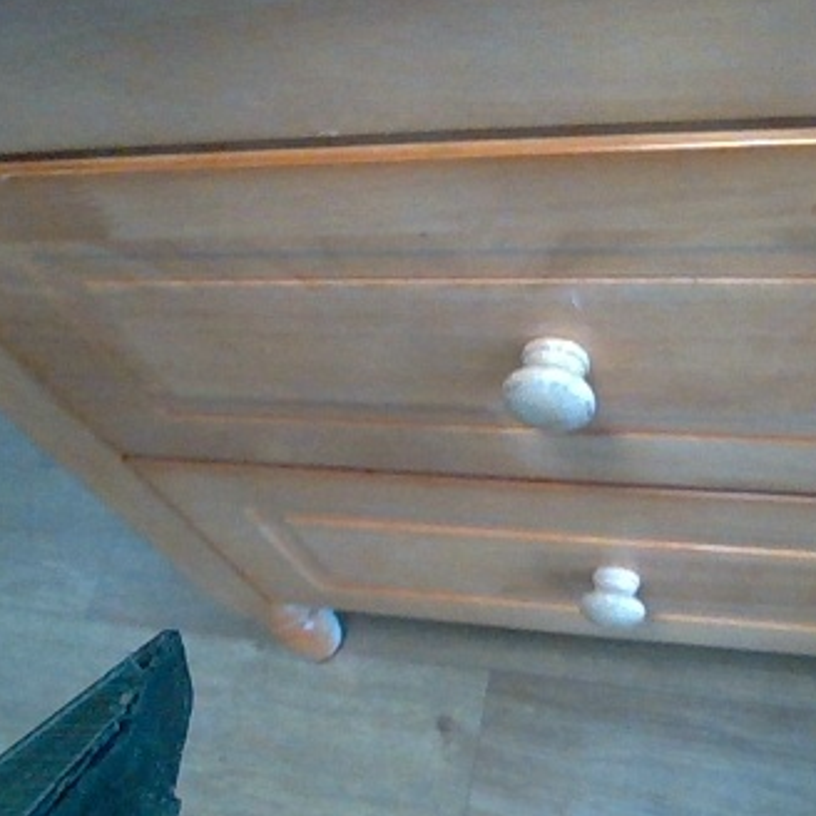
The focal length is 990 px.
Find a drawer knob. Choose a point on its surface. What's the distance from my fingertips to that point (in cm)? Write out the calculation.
Where the fingertips would meet: at (571, 657), depth ≈ 10.0 cm
Drawer knob: at (551, 396), depth ≈ 26.5 cm
Forward = object depth - fingertip depth = 26.5 - 10.0 = 16.5 cm
Right of the fingertips ≈ 0.7 cm
Down from the fingertips ≈ -3.3 cm
Distance = √(forward² + right² + down²) = √(16.5² + 0.7² + (-3.3)²) = 16.8 cm
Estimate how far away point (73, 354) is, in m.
0.318
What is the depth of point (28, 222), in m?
0.264
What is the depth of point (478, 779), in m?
0.543
